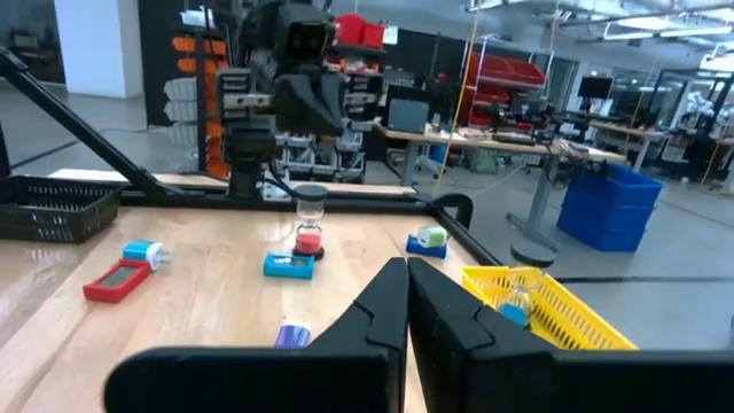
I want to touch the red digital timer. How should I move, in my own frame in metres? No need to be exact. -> left by 0.28 meters, down by 0.16 meters, forward by 0.24 meters
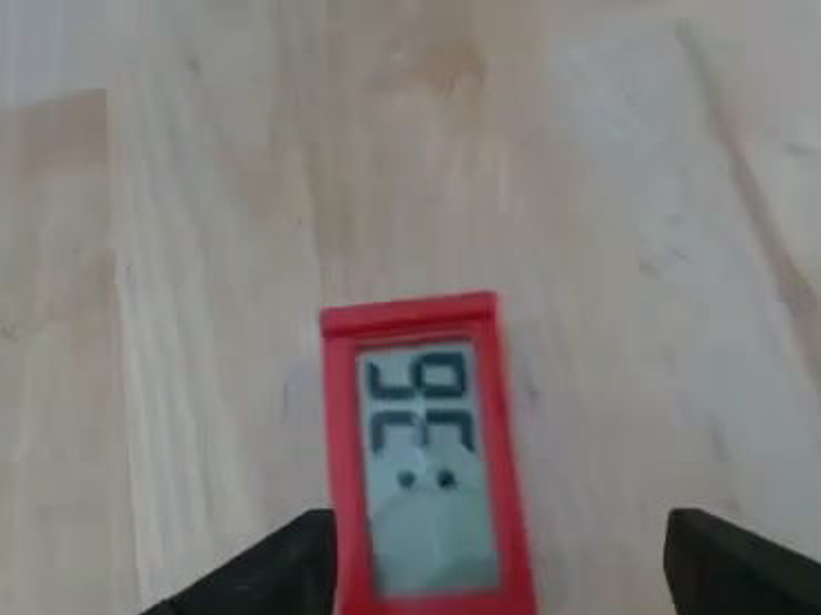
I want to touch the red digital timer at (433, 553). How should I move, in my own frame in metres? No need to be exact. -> left by 0.01 meters, down by 0.02 meters, forward by 0.02 meters
